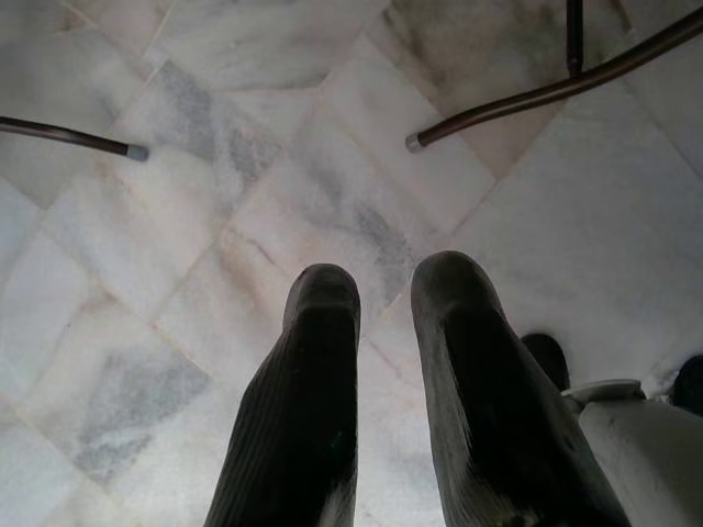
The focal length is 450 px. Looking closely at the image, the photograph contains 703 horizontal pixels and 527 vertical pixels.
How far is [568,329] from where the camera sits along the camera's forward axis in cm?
63.3

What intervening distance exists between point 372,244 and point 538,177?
0.886 feet

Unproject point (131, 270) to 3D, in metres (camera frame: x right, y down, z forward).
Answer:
(-0.359, 0.016, 0.740)

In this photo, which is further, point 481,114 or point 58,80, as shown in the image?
point 58,80

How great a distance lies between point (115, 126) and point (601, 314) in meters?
0.823

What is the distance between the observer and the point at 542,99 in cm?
53.9

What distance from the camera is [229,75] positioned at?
730 millimetres

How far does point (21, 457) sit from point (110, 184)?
1.567ft

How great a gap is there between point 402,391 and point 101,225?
562 mm

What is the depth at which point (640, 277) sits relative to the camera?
2.054ft

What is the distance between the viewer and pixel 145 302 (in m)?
0.732

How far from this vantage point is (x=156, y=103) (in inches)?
29.72

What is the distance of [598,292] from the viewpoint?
2.078ft

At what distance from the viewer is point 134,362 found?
729mm

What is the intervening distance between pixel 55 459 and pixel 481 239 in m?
0.777

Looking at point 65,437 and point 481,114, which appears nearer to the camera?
point 481,114

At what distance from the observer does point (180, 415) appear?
28.03 inches

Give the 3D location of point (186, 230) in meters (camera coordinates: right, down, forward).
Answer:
(-0.264, -0.050, 0.727)

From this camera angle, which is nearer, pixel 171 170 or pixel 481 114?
pixel 481 114

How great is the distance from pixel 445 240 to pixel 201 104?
45.0cm

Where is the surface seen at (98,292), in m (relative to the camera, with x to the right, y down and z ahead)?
(-0.419, 0.053, 0.748)
